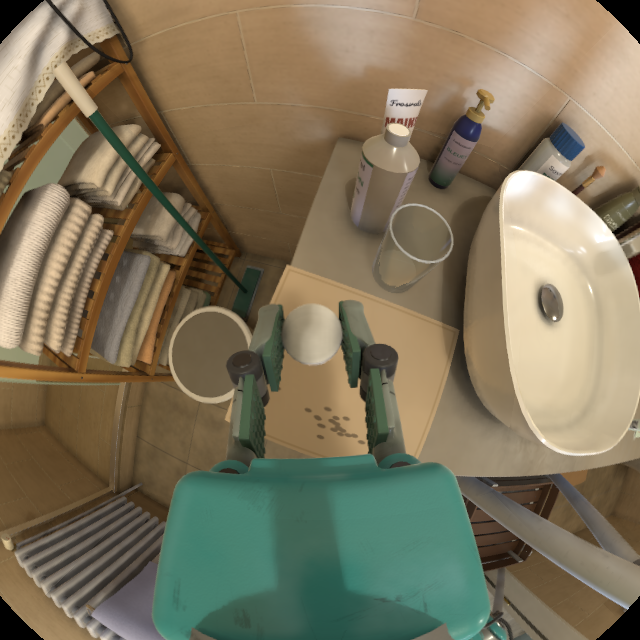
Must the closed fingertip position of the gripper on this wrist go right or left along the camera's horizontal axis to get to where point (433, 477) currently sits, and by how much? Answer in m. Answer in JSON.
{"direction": "right", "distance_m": 0.030}

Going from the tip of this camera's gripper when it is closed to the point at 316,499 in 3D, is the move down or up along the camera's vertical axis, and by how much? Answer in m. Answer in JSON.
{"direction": "down", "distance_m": 0.029}

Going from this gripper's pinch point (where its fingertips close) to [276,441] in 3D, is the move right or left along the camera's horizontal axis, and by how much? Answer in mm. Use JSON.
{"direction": "left", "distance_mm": 52}

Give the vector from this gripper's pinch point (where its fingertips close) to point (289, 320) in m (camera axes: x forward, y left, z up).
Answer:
(-0.002, 0.012, 0.008)

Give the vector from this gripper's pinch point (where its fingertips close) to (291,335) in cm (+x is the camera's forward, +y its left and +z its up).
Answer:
(-0.4, 1.1, 0.0)

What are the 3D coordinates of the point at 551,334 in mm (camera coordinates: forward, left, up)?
(299, -384, -24)

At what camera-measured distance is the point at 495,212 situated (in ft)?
0.720

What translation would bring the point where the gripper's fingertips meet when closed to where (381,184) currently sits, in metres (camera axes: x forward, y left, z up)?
(0.113, -0.072, 0.158)

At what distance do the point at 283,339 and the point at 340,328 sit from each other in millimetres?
30

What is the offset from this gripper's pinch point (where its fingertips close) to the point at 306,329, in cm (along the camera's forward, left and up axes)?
(-0.3, 0.3, 0.3)

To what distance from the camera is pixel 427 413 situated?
1.011 ft

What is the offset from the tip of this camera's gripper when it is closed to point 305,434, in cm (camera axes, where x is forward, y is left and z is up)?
(16.8, 1.4, -13.9)

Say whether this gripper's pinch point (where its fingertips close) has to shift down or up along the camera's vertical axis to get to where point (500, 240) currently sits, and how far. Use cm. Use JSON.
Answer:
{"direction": "up", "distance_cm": 8.8}

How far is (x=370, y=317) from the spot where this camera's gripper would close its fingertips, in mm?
211

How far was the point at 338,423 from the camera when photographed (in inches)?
12.08

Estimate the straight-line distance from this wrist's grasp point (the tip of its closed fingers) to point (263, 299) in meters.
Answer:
0.984

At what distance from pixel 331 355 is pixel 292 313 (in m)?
0.030

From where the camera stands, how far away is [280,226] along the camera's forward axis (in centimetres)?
82.4

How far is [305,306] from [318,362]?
0.030m

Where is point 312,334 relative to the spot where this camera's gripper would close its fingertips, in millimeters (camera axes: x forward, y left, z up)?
(-4, 0, 1)
